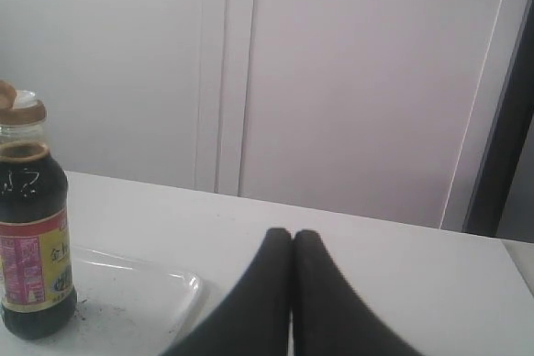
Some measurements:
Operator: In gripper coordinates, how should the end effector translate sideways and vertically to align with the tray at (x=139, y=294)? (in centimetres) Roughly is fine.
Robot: You'd move 17 cm left and 26 cm down.
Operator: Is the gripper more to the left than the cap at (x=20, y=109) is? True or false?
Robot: false
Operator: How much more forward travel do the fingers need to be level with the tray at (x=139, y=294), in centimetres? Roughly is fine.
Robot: About 32 cm, forward only.
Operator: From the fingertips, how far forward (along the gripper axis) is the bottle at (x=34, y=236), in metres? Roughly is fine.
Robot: About 0.25 m.
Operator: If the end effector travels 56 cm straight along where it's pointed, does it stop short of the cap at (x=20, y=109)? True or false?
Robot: false
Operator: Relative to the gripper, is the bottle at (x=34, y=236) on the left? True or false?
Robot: true
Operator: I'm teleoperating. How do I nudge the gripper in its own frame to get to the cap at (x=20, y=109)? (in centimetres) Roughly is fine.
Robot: Move the gripper 22 cm left, 3 cm down and 26 cm forward.
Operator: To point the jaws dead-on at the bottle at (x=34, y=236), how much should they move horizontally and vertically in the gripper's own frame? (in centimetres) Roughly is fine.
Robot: It's 22 cm left and 14 cm down.
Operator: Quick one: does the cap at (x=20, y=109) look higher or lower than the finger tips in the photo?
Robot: In the photo, the cap at (x=20, y=109) appears higher than the finger tips.
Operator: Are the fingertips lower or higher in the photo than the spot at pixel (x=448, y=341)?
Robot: The fingertips are higher in the photo.
